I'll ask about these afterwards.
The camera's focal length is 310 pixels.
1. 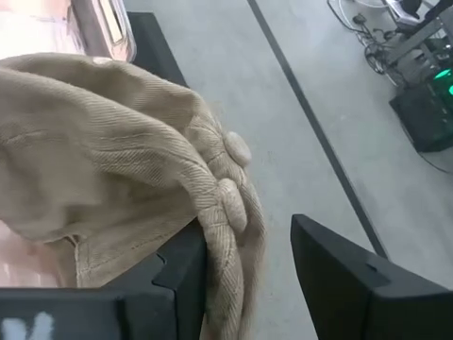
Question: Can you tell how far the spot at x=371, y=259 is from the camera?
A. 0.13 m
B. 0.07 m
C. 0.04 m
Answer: B. 0.07 m

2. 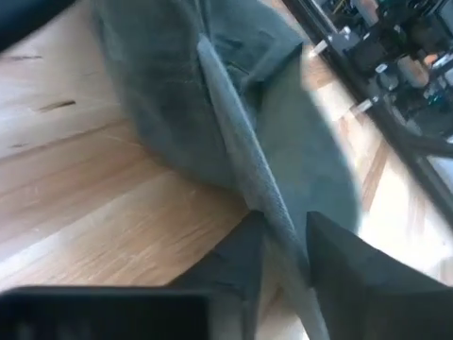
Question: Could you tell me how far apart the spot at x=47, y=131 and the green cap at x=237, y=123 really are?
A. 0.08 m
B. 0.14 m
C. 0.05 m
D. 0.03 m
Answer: A. 0.08 m

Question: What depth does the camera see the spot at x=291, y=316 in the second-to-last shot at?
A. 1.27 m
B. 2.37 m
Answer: A. 1.27 m

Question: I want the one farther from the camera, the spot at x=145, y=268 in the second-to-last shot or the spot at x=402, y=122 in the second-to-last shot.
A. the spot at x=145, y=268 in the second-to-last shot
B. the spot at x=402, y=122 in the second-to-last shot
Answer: B. the spot at x=402, y=122 in the second-to-last shot

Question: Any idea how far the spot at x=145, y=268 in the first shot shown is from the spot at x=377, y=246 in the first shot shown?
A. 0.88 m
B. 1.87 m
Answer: B. 1.87 m

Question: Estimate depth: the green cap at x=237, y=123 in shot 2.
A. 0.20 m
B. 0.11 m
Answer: B. 0.11 m

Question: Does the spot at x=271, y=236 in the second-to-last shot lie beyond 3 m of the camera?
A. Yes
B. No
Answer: B. No

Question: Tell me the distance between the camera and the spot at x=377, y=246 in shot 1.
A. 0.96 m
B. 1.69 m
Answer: B. 1.69 m

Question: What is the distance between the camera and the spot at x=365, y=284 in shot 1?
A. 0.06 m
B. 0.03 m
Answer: A. 0.06 m

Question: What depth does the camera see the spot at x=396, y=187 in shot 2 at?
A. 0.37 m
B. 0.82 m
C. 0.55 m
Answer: A. 0.37 m

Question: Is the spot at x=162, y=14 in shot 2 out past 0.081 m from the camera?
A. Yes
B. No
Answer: A. Yes

